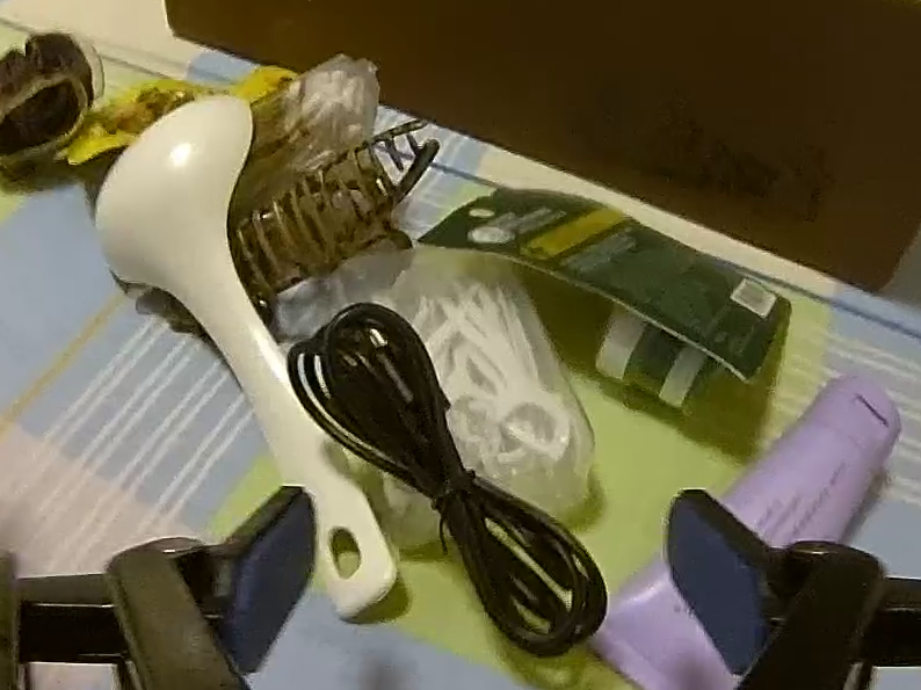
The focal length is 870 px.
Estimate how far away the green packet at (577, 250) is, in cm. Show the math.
True size ≈ 11.0 cm
Edges: (468, 204), (775, 335)
Apparent size = √((775 − 468)² + (335 − 204)²) = 334 px
Distance = focal length × true size ÷ apparent size = 870 × 11.0 ÷ 334 = 28.7 cm
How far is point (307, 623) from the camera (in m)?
0.209
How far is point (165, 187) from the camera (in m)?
0.260
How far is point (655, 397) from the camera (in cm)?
27.3
